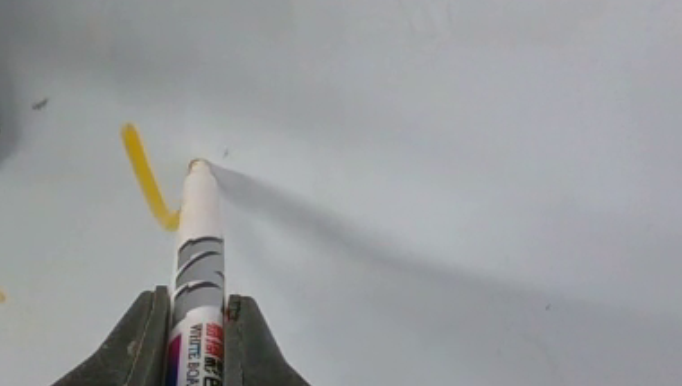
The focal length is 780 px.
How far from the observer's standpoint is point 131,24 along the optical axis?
6.33 inches

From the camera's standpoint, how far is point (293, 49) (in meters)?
0.167

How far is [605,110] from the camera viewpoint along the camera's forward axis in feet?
0.595

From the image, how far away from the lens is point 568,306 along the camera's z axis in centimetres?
20.7

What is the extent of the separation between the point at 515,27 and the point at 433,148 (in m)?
0.031

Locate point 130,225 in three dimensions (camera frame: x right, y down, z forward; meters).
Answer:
(-0.051, 0.008, 0.183)

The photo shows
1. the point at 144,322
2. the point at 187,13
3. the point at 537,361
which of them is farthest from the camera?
the point at 537,361

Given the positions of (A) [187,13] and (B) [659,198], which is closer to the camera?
(A) [187,13]

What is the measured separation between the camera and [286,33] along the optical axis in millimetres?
166

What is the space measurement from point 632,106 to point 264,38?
0.270 ft

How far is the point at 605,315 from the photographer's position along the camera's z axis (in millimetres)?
209

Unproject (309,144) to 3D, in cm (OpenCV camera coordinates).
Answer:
(-0.8, -1.1, 17.9)

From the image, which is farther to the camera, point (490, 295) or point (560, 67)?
point (490, 295)

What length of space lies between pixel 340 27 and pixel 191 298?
2.68 inches

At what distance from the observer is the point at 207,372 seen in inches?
4.60

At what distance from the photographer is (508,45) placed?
17.2 cm

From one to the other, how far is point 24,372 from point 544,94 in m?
0.148

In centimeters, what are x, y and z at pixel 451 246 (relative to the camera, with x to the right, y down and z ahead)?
(2.6, 1.3, 19.5)

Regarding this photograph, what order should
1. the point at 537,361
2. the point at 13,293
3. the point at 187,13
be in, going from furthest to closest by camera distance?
the point at 537,361 → the point at 13,293 → the point at 187,13

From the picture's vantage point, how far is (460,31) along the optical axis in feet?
0.555

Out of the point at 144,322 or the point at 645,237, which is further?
the point at 645,237

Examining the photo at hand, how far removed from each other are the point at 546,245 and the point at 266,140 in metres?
0.074

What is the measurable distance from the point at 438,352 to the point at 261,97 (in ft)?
0.280
